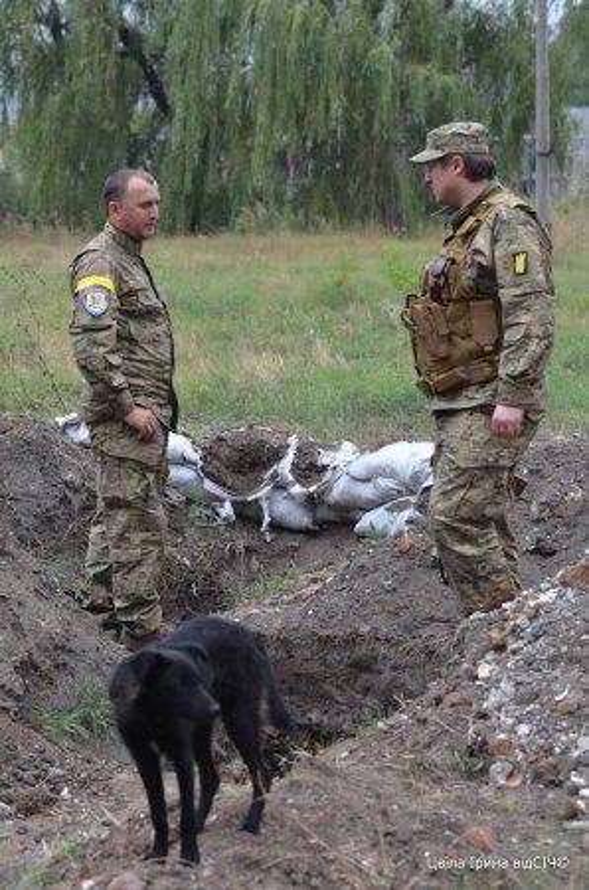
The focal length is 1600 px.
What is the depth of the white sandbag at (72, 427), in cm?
920.3
